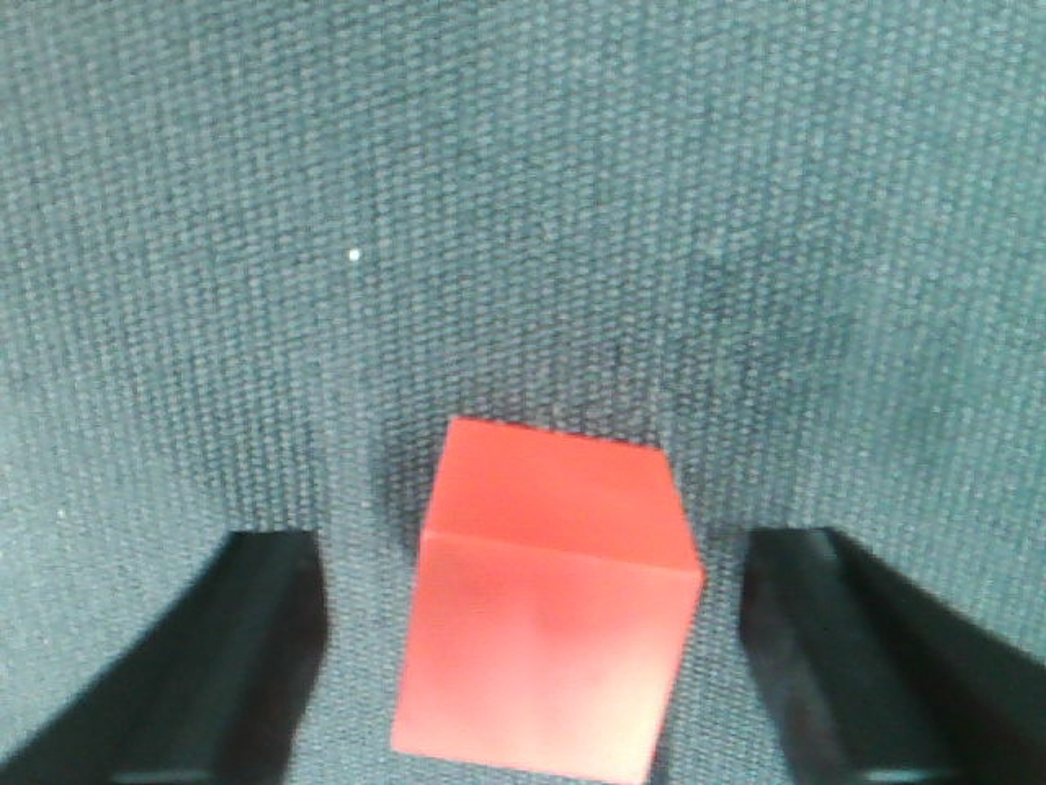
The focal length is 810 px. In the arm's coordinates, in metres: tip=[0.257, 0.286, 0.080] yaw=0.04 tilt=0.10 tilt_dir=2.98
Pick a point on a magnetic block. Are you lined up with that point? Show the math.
Magnetic block: pixel (548, 614)
Where the gripper would land: (522, 568)
Error right in the image ≈ 0.004 m
Error up in the image ≈ 0.007 m, ignoring height (the point only appears below the landing spot because of the viewpoint)
Image right, in the arm's axes = (cos(yaw), sin(yaw)) = (cos(0.04), sin(0.04)) = (0.999, 0.040)
Image up, in the arm's axes = (-sin(yaw), cos(yaw)) = (-0.040, 0.999)
Move = error right · image right + error up · image up = 0.004 · (0.999, 0.040) + 0.007 · (-0.040, 0.999) = (0.004, 0.007) m
Target = tip + move = (0.257, 0.286) + (0.004, 0.007) = (0.261, 0.293) m
Length of the move = √(0.004² + 0.007²) = 0.008 m
Lined up (within 0.02 m)? 0.008 < 0.02, so yes
